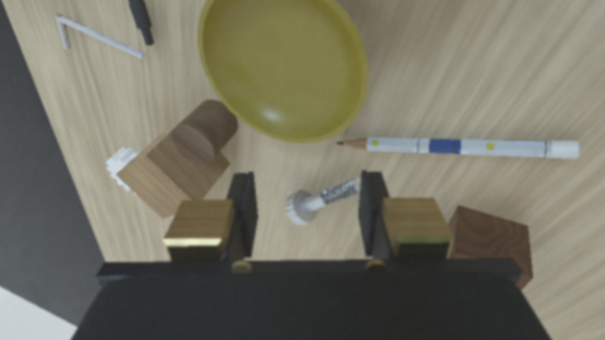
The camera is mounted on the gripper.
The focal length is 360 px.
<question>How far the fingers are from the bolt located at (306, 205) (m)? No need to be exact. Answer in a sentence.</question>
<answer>Distance from the claw tips to the bolt located at (306, 205) is estimated at 0.11 m.</answer>
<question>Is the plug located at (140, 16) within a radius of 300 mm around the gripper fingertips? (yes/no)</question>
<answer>yes</answer>
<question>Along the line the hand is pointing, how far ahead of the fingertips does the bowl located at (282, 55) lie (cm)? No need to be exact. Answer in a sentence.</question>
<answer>In the gripper's forward direction, the gap from the tips to the bowl located at (282, 55) measures 8 cm.</answer>
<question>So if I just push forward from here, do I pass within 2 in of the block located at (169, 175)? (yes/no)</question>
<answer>no</answer>
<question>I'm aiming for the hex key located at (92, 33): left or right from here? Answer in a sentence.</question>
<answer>The hex key located at (92, 33) lies to the gripper's left.</answer>
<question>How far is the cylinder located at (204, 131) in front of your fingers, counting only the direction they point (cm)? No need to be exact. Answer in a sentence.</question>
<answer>The fingertips would draw even with the cylinder located at (204, 131) after a forward move of 8 cm.</answer>
